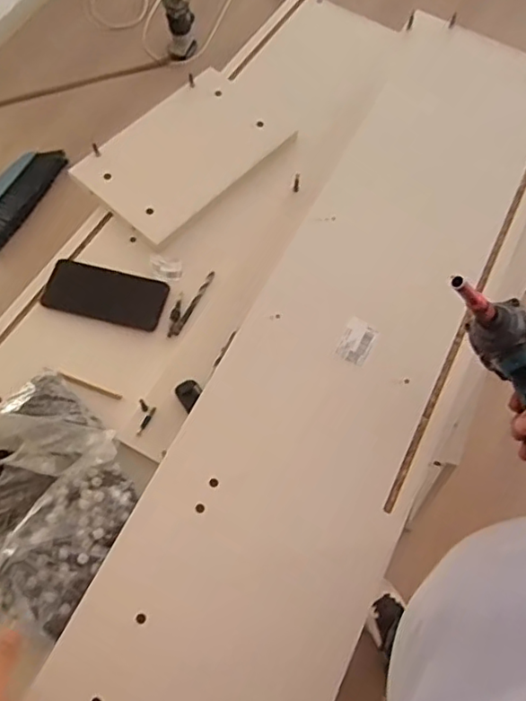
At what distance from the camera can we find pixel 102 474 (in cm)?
66.8

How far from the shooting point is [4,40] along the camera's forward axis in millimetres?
2059

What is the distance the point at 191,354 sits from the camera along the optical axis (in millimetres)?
762

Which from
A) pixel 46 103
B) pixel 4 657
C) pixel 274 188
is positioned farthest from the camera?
pixel 46 103

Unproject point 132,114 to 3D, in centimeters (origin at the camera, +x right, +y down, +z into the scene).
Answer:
(-43.2, -77.7, 200.0)

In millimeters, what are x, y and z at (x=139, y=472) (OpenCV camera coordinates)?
(-147, 146, 688)

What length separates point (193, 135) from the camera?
92.6 cm

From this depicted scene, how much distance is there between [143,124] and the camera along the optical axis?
0.92 meters

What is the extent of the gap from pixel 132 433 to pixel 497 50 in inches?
34.58

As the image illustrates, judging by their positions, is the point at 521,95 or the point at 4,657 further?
the point at 521,95

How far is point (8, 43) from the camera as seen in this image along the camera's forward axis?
206.6cm

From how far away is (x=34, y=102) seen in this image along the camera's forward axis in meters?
1.85

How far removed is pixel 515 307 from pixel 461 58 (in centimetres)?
69.1

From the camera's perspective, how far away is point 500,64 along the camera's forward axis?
1.03 metres

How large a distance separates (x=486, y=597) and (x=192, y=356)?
474mm

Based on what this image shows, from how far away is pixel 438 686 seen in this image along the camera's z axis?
341 millimetres

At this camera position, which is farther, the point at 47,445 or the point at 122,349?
the point at 122,349

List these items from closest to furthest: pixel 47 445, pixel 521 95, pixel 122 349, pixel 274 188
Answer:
1. pixel 47 445
2. pixel 122 349
3. pixel 274 188
4. pixel 521 95

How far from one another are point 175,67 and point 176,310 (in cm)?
153.9

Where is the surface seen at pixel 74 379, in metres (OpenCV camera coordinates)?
(-0.242, 0.038, 0.752)

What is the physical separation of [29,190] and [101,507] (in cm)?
146.1

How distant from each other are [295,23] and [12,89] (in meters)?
1.46

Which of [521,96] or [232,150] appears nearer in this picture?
[232,150]
